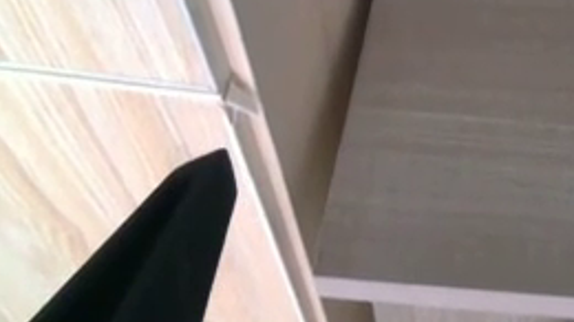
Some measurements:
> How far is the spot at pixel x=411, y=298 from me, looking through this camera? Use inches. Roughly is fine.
17 inches
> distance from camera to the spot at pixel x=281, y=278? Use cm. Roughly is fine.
54 centimetres
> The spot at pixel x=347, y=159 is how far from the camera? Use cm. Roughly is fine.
49 centimetres
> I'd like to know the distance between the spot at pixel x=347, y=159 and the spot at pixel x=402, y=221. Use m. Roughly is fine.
0.06 metres
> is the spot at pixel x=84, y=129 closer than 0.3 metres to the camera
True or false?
False
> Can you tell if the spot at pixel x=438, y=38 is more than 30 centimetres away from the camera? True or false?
True
